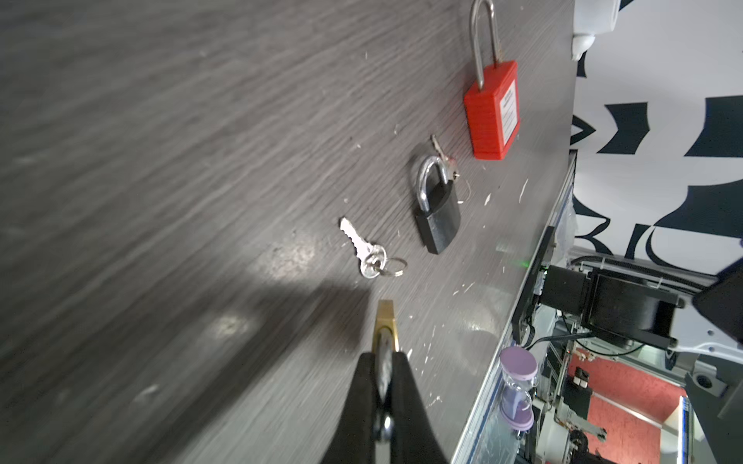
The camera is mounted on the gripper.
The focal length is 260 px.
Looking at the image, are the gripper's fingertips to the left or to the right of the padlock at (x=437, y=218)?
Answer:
left
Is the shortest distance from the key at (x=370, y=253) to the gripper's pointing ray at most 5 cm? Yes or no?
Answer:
yes
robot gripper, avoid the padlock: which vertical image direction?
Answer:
down
